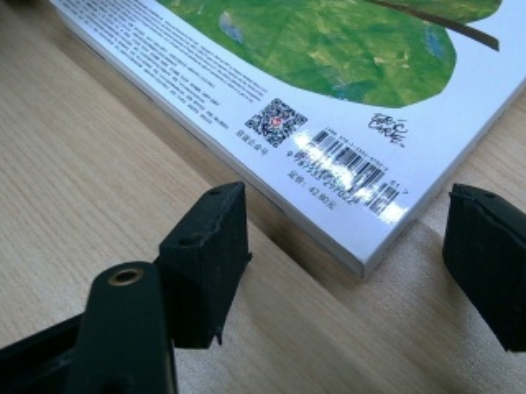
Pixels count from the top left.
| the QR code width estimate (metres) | 0.01 |
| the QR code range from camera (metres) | 0.10 |
